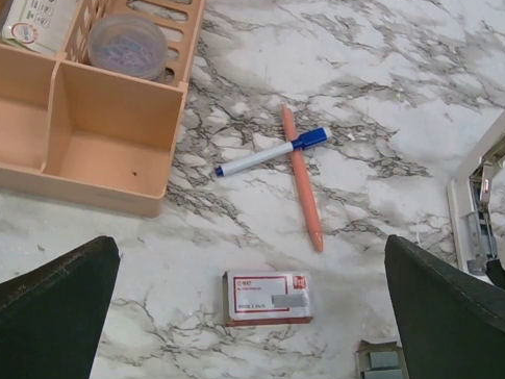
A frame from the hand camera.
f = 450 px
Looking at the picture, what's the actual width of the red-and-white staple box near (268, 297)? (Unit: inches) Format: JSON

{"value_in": 1.5}

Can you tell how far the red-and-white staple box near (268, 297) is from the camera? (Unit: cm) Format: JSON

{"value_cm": 34.2}

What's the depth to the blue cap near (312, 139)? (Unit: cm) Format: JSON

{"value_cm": 40.1}

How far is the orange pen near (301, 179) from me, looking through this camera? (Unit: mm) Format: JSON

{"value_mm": 398}

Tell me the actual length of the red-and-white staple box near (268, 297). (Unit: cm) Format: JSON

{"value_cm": 6.8}

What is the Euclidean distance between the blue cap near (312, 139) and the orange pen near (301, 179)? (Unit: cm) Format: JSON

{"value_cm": 3.8}

